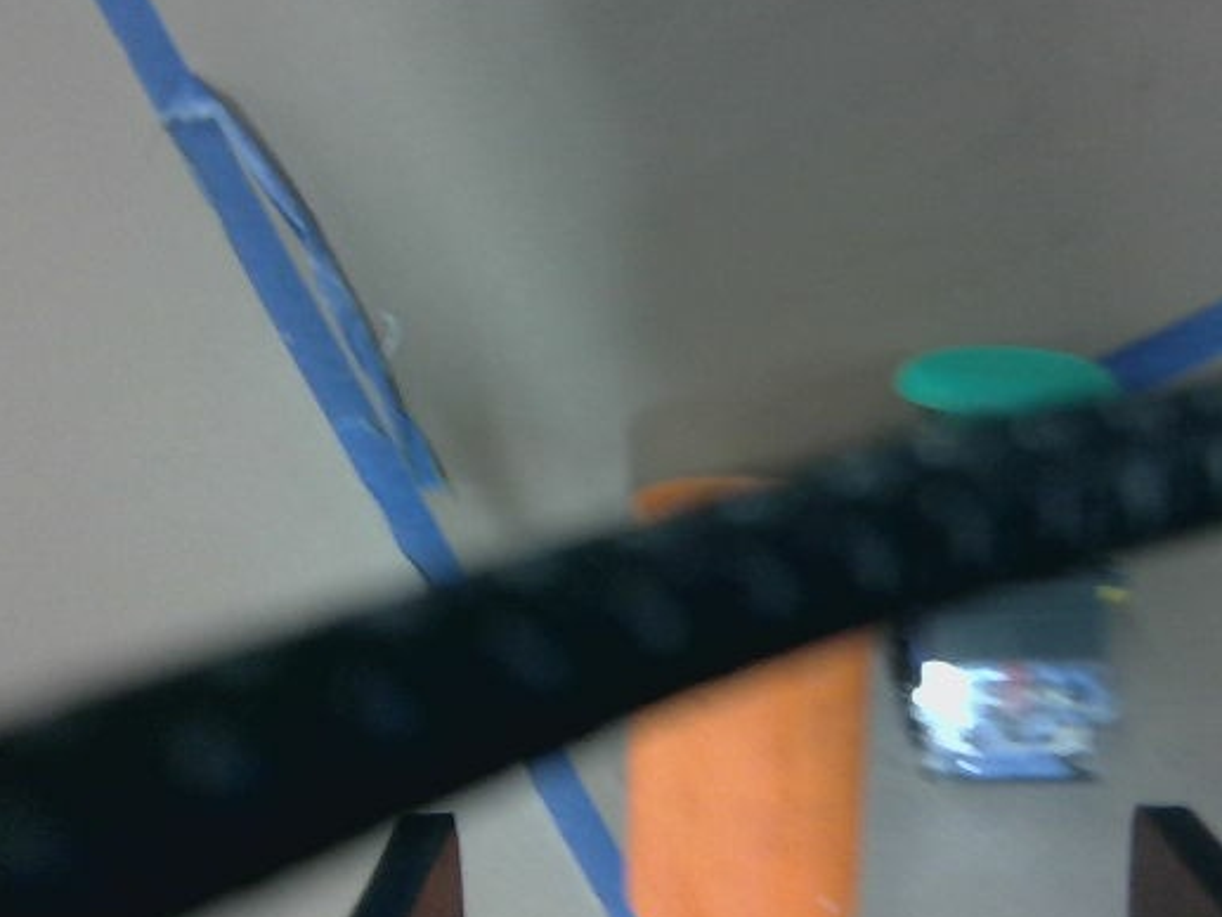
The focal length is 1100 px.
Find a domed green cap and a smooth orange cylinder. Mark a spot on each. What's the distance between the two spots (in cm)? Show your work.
Domed green cap: pixel (986, 379), depth ≈ 20.1 cm
Smooth orange cylinder: pixel (750, 764), depth ≈ 19.8 cm
Gap in the image plane ≈ 8.2 cm
Depth gap = 20.1 - 19.8 = 0.3 cm
Total distance = sqrt(gap in the image plane^2 + depth gap^2) = sqrt(8.2^2 + 0.3^2) = 8.2 cm
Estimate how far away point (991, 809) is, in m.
0.240
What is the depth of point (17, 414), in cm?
22.9
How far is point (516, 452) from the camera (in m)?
0.228
